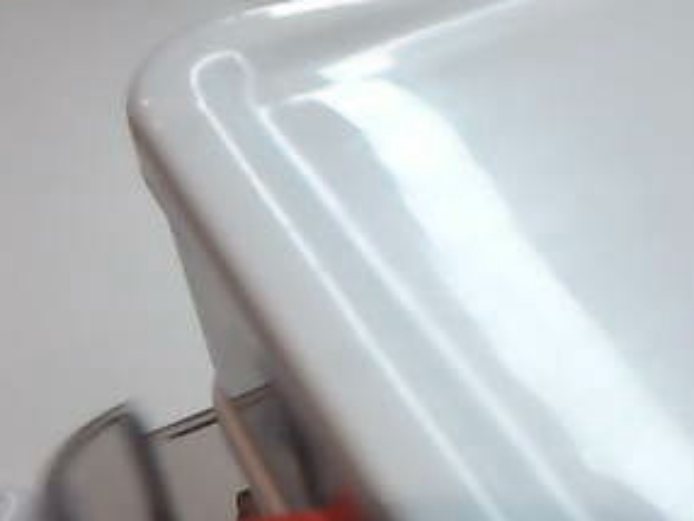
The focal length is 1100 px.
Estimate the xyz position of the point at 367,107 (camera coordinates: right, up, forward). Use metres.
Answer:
(0.003, 0.020, 0.144)

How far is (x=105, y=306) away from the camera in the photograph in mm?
489

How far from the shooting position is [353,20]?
0.157 metres

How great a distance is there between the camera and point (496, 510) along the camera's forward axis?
9.8 centimetres

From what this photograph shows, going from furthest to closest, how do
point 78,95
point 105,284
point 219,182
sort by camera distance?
point 78,95, point 105,284, point 219,182

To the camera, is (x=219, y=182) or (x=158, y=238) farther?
(x=158, y=238)

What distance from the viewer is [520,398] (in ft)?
0.353

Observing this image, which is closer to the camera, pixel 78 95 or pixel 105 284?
pixel 105 284

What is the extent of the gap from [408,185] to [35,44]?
1.899ft

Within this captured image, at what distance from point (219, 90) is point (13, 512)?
0.894 feet

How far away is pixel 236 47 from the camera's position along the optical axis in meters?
0.154

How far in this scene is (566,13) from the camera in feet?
0.520

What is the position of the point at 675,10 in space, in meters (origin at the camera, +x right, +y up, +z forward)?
(0.048, 0.036, 0.158)

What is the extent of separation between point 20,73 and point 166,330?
0.241 m

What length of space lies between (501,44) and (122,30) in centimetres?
55.5

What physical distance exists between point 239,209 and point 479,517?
0.164ft

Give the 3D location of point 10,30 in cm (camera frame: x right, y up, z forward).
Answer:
(-19.1, 13.2, 68.7)

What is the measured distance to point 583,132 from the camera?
5.50 inches

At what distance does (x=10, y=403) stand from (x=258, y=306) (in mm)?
355

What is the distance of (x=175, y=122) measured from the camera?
142mm

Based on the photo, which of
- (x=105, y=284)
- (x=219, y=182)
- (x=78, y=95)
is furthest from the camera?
(x=78, y=95)

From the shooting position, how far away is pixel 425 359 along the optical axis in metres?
0.113

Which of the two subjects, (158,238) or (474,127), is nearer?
(474,127)
